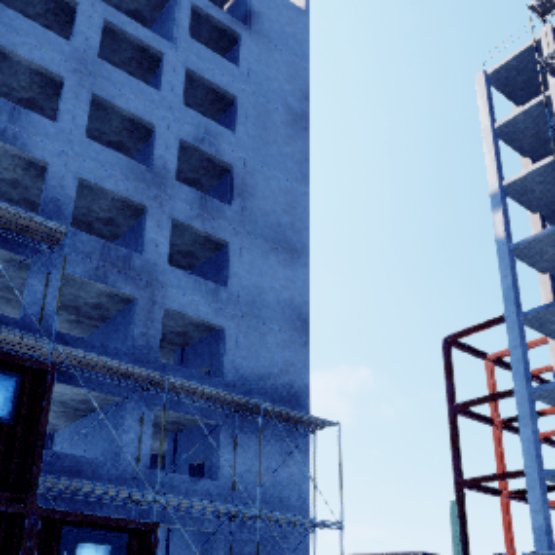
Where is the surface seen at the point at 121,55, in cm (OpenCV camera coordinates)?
(-722, -976, 2941)

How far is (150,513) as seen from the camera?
19.6 meters

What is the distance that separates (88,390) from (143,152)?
12.4 meters

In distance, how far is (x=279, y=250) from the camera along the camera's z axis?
28.8m

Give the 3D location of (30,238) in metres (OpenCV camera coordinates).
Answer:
(-8.44, -1.23, 20.79)

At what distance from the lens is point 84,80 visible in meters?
25.1

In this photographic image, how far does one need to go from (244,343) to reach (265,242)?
5303mm

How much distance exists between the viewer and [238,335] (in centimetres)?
2522

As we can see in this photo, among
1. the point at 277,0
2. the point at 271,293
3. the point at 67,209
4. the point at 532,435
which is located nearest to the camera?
the point at 67,209

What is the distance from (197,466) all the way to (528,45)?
98.3 feet

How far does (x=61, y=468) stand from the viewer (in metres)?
18.3

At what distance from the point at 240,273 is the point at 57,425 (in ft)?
33.4

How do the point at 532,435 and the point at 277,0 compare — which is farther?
the point at 277,0

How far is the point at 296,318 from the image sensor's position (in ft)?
91.4

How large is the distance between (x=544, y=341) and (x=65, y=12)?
28726mm

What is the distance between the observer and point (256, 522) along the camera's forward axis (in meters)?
21.9

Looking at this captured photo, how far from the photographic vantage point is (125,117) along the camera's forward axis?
27.0 metres

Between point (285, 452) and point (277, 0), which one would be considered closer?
point (285, 452)

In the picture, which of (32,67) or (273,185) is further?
(273,185)

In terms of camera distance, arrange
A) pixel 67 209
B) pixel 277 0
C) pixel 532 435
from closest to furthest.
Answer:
pixel 67 209, pixel 532 435, pixel 277 0

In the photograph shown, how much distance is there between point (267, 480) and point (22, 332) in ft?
35.9

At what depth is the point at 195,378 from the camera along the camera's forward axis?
22992 mm

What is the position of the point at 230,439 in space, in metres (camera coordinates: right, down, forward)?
(-1.85, 6.21, 22.95)
